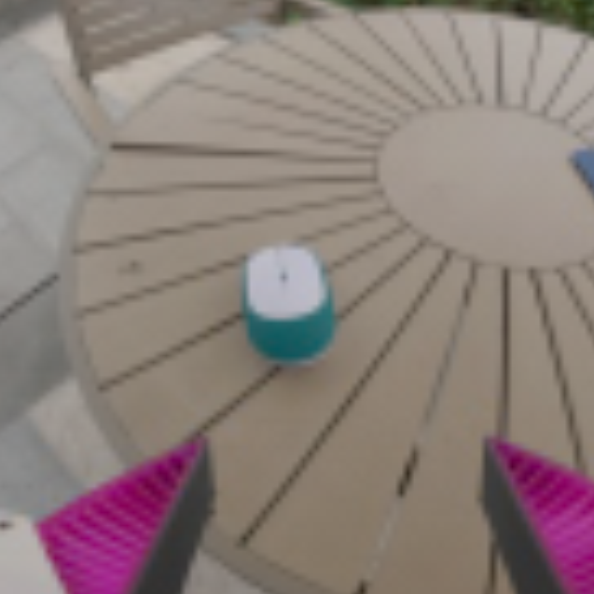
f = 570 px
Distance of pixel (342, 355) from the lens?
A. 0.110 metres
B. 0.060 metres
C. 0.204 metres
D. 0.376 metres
D.
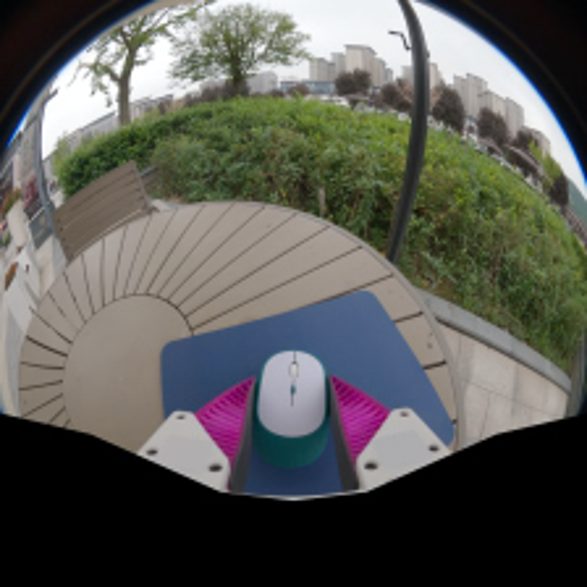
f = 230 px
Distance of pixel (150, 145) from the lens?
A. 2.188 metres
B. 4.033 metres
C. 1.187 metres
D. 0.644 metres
A.
